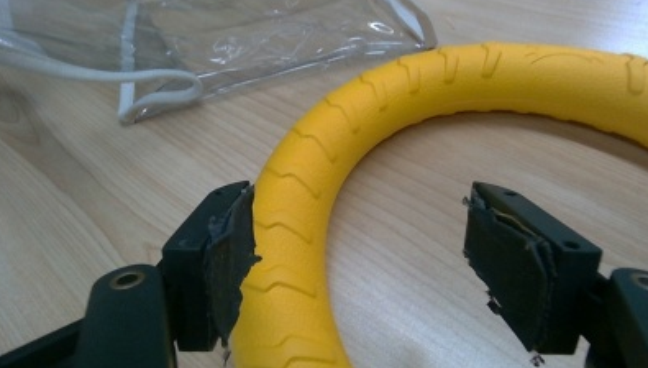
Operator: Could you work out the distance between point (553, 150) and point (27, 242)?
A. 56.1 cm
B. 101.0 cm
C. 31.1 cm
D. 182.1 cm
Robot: C
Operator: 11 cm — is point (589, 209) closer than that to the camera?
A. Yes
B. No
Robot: B
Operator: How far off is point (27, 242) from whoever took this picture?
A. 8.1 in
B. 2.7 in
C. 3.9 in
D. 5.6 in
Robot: A
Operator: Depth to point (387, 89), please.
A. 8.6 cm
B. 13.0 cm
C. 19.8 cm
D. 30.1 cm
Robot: C
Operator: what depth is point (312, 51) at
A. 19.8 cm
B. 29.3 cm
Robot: B
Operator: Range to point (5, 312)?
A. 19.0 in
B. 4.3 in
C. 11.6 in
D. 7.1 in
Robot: D
